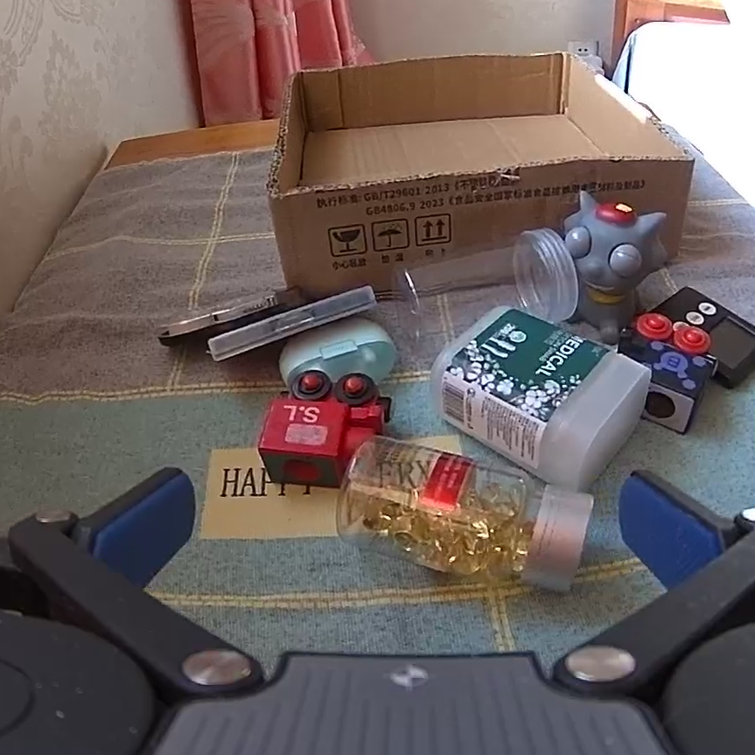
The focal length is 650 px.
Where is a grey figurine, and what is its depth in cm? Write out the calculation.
Pixel: (617, 248)
Opposite edges: (564, 240), (641, 282)
Apparent span = √((641 - 564)² + (282 - 240)²) = 88 px
Physical span ≈ 4.7 cm
Depth = focal length · physical span / apparent span = 650 · 4.7 / 88 = 34.7 cm
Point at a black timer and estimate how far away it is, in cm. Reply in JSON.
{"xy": [738, 346], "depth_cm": 33.8}
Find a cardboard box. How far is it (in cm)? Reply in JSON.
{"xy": [476, 181], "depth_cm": 35.6}
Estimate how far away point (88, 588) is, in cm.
7.1
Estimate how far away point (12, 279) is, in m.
0.420
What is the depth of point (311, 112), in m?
0.564
